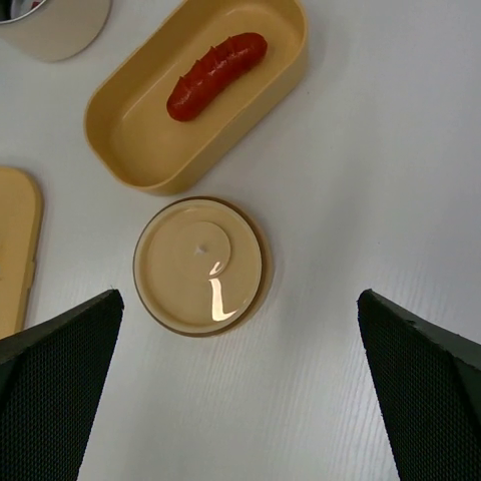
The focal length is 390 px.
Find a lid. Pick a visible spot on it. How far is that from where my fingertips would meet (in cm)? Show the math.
Where the fingertips would meet: at (237, 297), depth ≈ 14.9 cm
Lid: at (201, 258), depth ≈ 31.0 cm
Ahead = object depth − fingertip depth = 31.0 − 14.9 = 16.1 cm
Right of the fingertips ≈ -3.2 cm
Down from the fingertips ≈ -0.9 cm
Total distance = √(ahead² + right² + down²) = √(16.1² + (-3.2)² + (-0.9)²) = 16.4 cm
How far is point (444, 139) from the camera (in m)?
0.292
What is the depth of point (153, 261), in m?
0.320
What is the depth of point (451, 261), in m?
0.283
